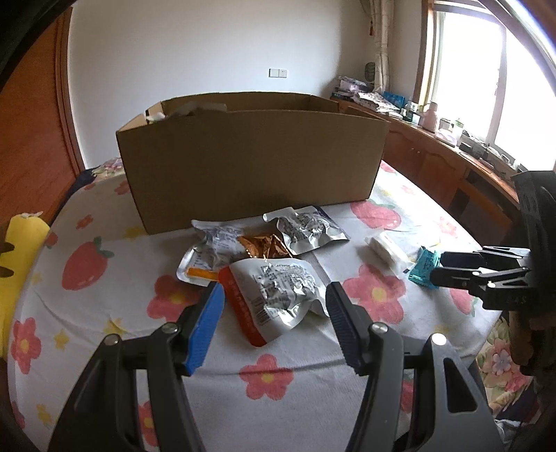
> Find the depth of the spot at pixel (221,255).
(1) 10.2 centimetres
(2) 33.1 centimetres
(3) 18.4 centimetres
3
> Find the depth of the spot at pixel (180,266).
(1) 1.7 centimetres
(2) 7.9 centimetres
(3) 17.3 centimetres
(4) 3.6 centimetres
3
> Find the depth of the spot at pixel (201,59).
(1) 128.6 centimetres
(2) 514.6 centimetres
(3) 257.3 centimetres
1
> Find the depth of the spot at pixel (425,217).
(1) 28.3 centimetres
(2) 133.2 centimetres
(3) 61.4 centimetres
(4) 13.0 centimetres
1
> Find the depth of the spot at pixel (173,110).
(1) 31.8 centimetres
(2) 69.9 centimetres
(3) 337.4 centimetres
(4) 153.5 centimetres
1
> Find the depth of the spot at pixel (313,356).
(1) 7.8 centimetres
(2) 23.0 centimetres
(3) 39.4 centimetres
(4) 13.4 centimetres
4
